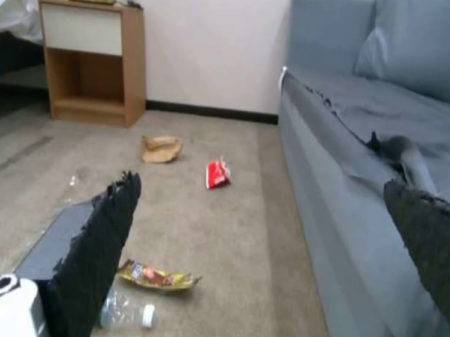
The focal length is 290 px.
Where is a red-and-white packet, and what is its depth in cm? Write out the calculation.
Location: (217, 170)
Edge pixels: (205, 179), (228, 168)
Apparent size = √((228 - 205)² + (179 - 168)²) = 25 px
Physical size ≈ 9.5 cm
Distance = focal length · physical size / apparent size = 290 · 9.5 / 25 = 110.2 cm
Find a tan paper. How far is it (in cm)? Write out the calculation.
Location: (161, 149)
Edge pixels: (143, 149), (181, 149)
Apparent size = 181 - 143 = 38 px
Physical size ≈ 16.1 cm
Distance = focal length · physical size / apparent size = 290 · 16.1 / 38 = 122.9 cm
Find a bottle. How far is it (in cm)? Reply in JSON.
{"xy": [118, 312], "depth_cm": 62.7}
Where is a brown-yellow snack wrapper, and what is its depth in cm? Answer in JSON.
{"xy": [132, 271], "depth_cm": 70.3}
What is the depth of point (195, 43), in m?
1.708
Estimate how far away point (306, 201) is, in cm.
87.0
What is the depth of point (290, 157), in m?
1.184
